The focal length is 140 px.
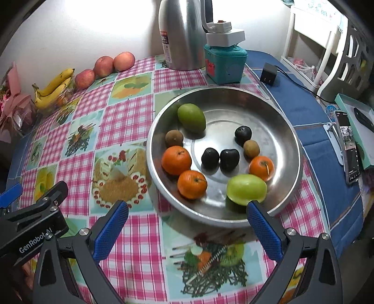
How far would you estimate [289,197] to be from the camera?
14.2 cm

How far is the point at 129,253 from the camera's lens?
151mm

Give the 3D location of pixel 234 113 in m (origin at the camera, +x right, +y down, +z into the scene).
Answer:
(0.089, -0.088, 0.245)

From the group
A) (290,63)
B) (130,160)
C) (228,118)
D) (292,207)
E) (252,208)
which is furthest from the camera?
(290,63)

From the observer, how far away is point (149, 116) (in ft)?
0.86

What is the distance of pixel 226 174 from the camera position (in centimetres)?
19.9

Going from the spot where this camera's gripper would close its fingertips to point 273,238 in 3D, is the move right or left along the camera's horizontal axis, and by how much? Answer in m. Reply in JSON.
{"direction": "right", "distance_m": 0.048}

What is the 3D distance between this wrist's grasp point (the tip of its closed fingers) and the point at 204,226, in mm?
64

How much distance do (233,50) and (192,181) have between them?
26.9 centimetres

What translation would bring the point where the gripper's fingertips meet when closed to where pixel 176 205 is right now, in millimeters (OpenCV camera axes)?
(-12, 13, 25)

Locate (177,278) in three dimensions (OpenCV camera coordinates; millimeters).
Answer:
(-10, 142, 129)

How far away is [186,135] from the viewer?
23.4cm

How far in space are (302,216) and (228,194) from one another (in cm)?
12.9

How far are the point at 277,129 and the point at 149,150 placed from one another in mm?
213

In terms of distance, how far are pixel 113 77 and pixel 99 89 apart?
0.212 ft

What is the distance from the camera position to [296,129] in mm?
223

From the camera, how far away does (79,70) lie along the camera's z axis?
1.184 ft

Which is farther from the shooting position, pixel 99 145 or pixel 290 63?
pixel 290 63

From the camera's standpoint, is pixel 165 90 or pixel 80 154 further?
pixel 165 90

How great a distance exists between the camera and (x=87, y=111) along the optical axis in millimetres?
299

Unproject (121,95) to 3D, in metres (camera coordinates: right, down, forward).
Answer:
(-0.163, -0.165, 0.306)

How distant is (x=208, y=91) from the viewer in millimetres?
240

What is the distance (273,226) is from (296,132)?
0.807 ft

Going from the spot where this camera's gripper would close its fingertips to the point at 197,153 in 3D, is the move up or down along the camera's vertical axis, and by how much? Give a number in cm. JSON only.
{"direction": "up", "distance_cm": 4.8}

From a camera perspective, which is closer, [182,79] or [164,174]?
[164,174]

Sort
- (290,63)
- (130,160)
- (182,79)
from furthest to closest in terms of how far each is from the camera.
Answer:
(290,63), (182,79), (130,160)

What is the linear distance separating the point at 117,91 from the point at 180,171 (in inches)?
11.62
